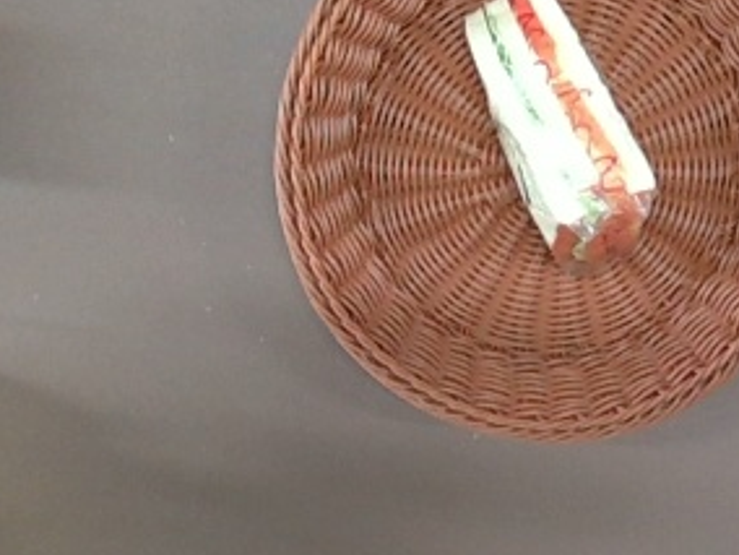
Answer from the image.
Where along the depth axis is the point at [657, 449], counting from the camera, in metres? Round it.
0.61 metres.
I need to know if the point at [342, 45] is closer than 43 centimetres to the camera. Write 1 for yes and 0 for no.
0
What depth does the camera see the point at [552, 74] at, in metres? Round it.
0.50 metres.
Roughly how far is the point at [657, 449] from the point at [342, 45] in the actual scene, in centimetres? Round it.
30 centimetres.
